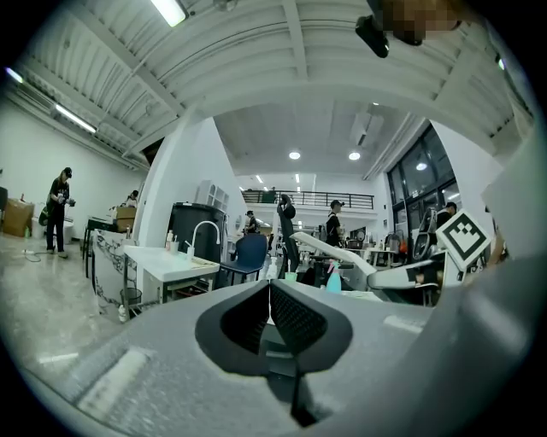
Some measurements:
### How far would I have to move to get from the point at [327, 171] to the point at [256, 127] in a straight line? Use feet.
~14.3 feet

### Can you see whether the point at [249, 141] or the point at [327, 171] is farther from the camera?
the point at [327, 171]

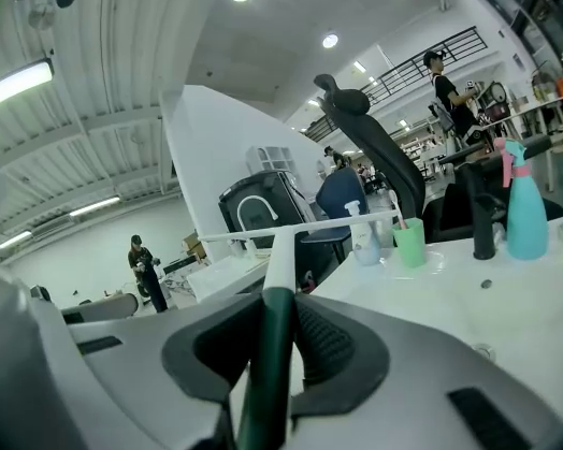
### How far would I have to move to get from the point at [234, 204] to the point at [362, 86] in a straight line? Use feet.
~20.1 feet

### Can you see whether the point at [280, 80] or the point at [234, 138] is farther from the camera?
the point at [280, 80]

